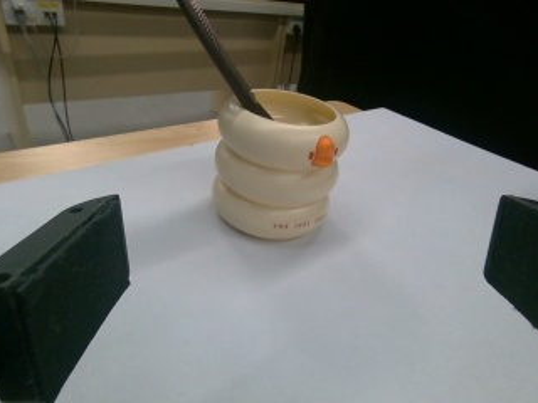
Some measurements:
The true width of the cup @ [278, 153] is 3.8 inches.
